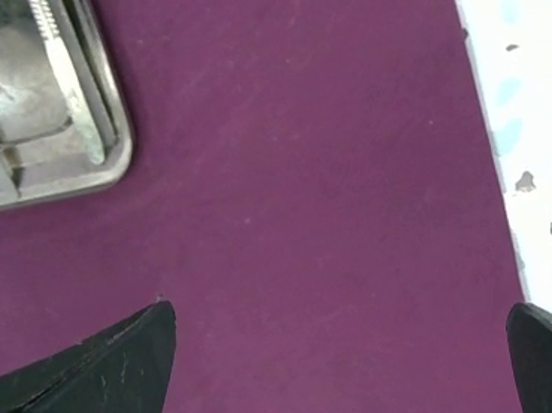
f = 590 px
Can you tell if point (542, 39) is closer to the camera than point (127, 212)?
yes
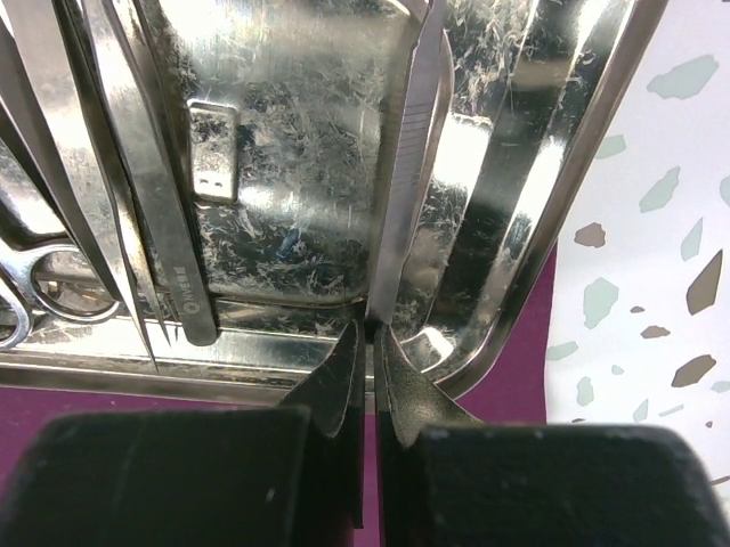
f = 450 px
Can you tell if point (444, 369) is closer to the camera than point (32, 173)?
no
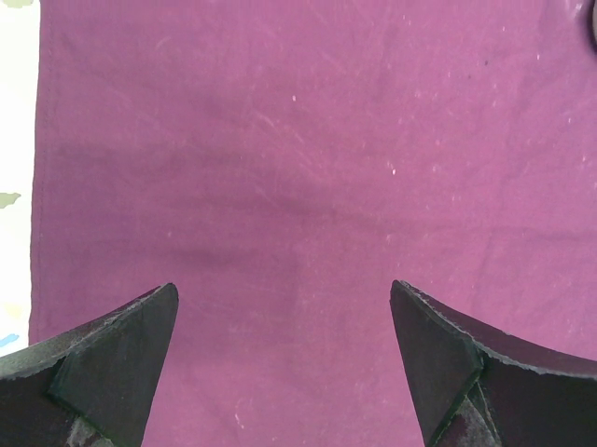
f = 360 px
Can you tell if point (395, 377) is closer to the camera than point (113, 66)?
no
